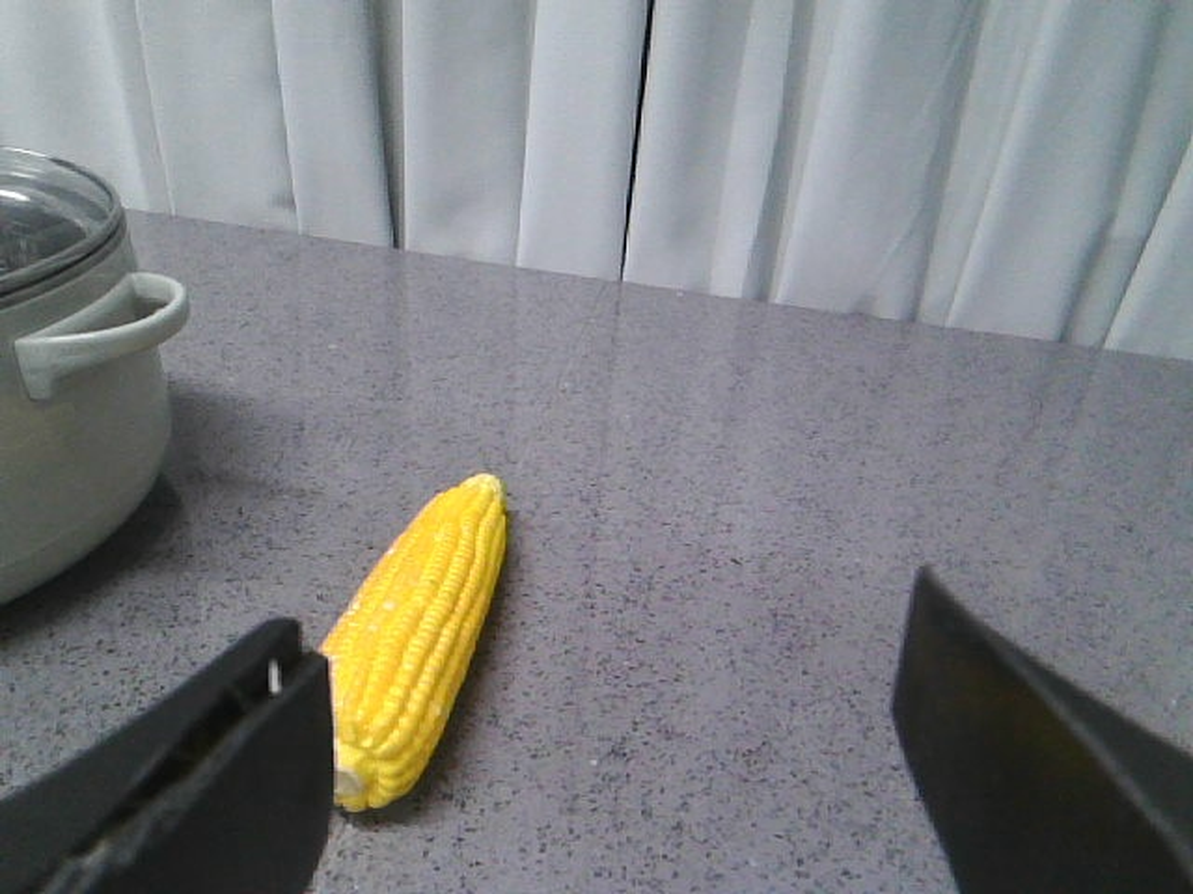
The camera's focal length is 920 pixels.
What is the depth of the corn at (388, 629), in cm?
33.6
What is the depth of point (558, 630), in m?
0.397
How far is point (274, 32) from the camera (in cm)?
71.4
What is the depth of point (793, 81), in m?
0.674
